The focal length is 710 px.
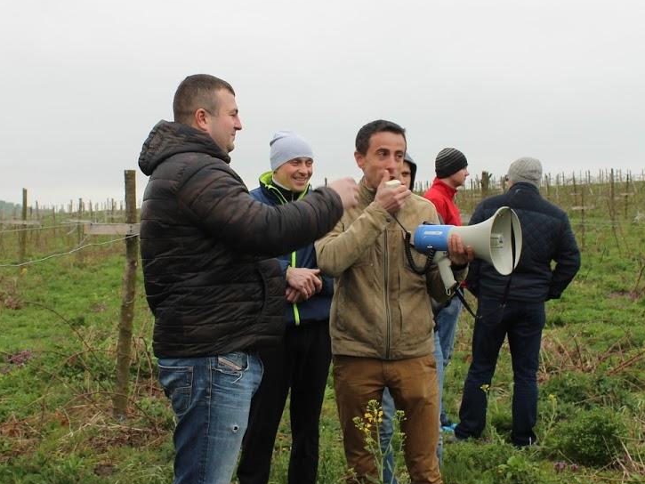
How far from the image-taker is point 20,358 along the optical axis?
8146 millimetres

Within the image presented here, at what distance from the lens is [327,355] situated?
3.58 metres

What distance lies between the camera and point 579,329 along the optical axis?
372 inches

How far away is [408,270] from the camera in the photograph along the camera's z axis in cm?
311

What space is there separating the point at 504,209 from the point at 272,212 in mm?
1031

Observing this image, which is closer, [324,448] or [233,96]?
[233,96]

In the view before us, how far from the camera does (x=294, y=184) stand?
3.57m

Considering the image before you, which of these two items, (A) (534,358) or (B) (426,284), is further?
(A) (534,358)

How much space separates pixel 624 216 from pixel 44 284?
17.1m

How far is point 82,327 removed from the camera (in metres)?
10.1

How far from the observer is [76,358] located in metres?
7.31

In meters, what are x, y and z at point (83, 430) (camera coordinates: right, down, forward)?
(-1.74, 1.36, 5.12)

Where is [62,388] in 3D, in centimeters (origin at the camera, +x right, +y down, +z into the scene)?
(-250, 140, 677)

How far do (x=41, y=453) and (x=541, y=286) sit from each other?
11.8ft

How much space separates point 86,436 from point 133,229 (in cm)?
154

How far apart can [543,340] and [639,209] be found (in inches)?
709

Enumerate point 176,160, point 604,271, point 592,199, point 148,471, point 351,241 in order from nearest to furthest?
point 176,160 < point 351,241 < point 148,471 < point 604,271 < point 592,199

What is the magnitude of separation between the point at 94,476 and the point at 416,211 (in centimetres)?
254

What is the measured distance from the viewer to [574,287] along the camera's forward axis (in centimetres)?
1276

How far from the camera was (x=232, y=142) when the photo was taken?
102 inches

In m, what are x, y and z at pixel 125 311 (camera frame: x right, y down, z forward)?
(-1.51, 0.53, 5.39)

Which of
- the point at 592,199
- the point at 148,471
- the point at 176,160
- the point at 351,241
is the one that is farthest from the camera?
the point at 592,199

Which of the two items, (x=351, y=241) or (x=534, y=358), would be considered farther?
(x=534, y=358)
